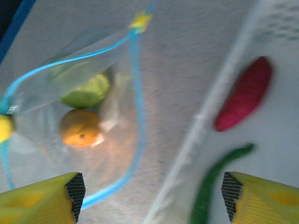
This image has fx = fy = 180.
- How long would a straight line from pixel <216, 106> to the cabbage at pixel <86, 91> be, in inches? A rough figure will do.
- 8 inches
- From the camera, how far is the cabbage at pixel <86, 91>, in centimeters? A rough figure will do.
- 30 centimeters
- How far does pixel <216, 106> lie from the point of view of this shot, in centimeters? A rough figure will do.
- 27 centimeters
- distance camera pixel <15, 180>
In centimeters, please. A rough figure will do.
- 38 centimeters
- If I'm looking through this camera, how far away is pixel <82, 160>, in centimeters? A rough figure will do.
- 33 centimeters
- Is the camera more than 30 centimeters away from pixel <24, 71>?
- yep
